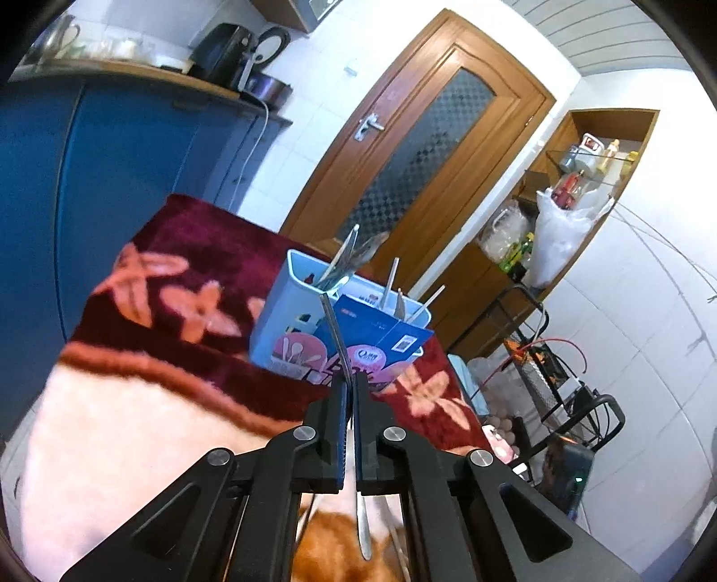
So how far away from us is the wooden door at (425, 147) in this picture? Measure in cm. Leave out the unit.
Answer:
126.2
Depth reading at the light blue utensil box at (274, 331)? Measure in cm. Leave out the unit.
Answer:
25.2
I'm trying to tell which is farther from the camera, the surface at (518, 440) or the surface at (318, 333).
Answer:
surface at (518, 440)
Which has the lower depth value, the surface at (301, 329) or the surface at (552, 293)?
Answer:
surface at (301, 329)
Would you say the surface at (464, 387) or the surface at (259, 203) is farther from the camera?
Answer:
surface at (259, 203)
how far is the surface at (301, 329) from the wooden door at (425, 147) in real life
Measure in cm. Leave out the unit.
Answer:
140.1
